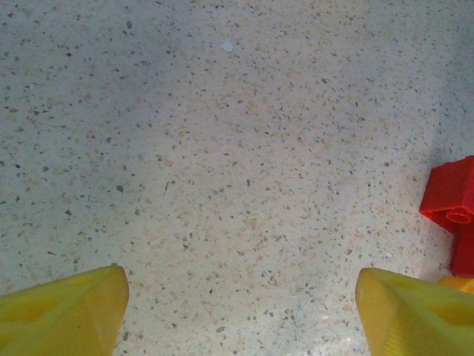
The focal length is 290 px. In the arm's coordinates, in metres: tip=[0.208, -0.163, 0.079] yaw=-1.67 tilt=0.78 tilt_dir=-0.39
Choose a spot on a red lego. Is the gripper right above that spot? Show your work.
Red lego: pixel (452, 200)
Spot straight below the gripper: (206, 272)
Offset right in the image ≈ 0.150 m
Offset up in the image ≈ 0.043 m
Image right, in the arm's axes = (cos(yaw), sin(yaw)) = (cos(-1.67), sin(-1.67)) = (-0.099, -0.995)
Image up, in the arm's axes = (-sin(yaw), cos(yaw)) = (0.995, -0.099)
Move = offset right × image right + offset up × image up = 0.150 × (-0.099, -0.995) + 0.043 × (0.995, -0.099) = (0.028, -0.154) m
Target = tip + move = (0.208, -0.163) + (0.028, -0.154) = (0.236, -0.317) m
Distance to move = √(0.028² + (-0.154)²) = 0.157 m
Lined up (within 0.02 m)? 0.157 ≥ 0.02, so no
